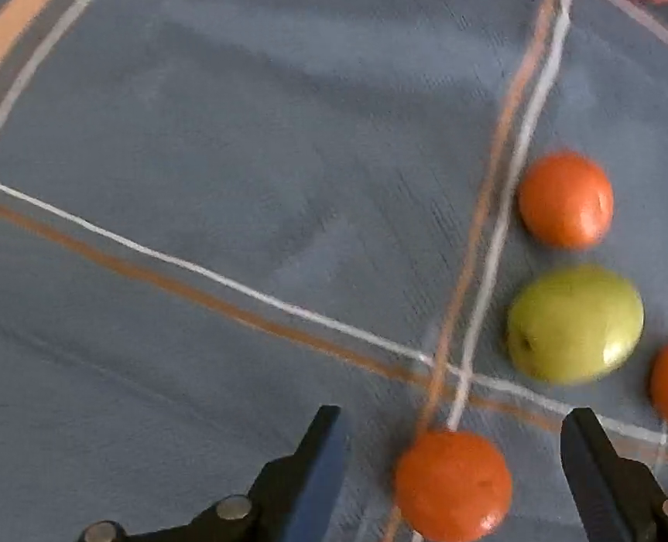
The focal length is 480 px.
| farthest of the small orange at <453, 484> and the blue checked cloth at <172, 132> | the blue checked cloth |
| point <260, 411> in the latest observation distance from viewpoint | 0.143 meters |
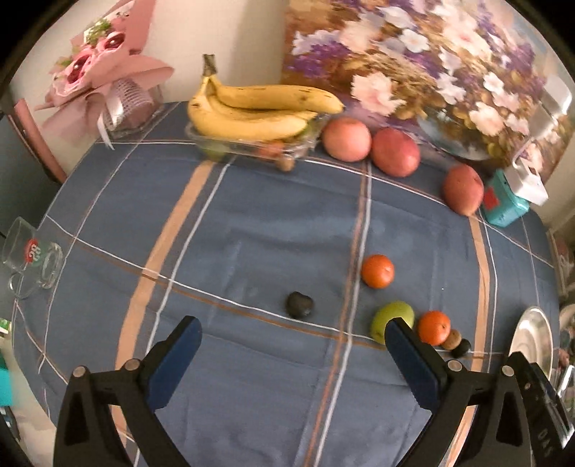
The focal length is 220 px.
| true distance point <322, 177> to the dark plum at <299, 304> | 0.179 meters |
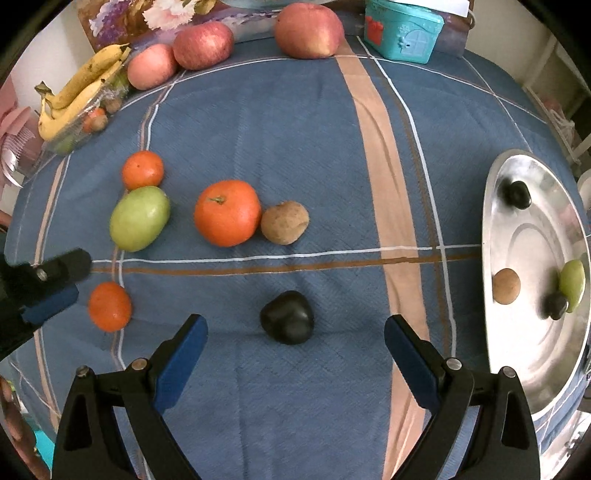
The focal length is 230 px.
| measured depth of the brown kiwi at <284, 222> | 0.121 meters |
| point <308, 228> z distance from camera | 0.138 meters |
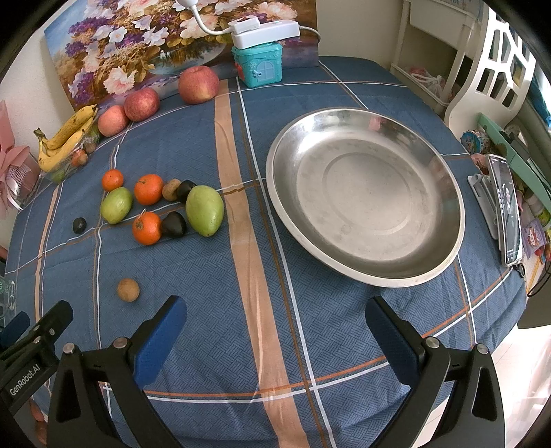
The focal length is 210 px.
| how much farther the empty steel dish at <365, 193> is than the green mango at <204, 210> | 0.030 meters |
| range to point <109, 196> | 0.212 meters |
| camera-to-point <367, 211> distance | 0.215 meters |
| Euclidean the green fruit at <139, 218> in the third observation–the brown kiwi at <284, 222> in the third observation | 0.093 meters |
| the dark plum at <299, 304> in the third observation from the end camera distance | 0.208 meters |
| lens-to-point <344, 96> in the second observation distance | 0.281 meters |
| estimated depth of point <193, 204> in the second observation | 0.268 meters |
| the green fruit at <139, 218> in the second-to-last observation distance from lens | 0.119 meters |
